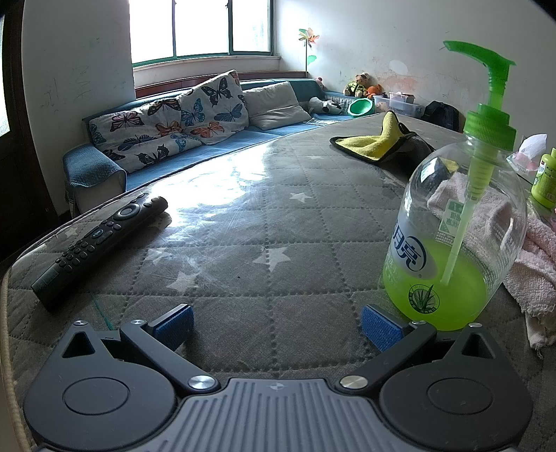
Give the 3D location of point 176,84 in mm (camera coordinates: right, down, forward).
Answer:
(-840, -1198, 1846)

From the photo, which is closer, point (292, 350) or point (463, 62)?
point (292, 350)

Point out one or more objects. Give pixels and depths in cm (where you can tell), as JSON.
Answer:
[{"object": "black remote", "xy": [98, 243], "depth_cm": 19.3}, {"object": "grey star-quilted tabletop", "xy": [242, 243], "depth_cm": 22.3}, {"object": "pump bottle", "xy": [456, 239], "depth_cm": 11.4}, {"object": "yellow cloth", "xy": [368, 141]}]

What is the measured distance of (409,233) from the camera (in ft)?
0.456

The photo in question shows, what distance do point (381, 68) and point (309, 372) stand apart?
112.75 inches

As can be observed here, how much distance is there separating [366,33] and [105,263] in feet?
9.720

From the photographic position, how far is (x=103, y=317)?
0.151 meters

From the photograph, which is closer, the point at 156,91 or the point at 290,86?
the point at 156,91

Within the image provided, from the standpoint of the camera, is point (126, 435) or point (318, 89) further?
point (318, 89)

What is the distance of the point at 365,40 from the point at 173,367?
300.2 centimetres

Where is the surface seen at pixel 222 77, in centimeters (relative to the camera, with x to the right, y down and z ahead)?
(-41.4, -112.6, 171.1)

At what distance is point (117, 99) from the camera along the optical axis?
1.363 m

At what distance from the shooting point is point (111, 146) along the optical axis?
1.242 m

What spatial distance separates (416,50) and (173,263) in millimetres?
2785

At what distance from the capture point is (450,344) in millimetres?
75

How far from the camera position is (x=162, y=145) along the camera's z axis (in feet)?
4.541

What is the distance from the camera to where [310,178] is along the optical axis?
0.334m

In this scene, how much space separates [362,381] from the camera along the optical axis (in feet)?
0.190
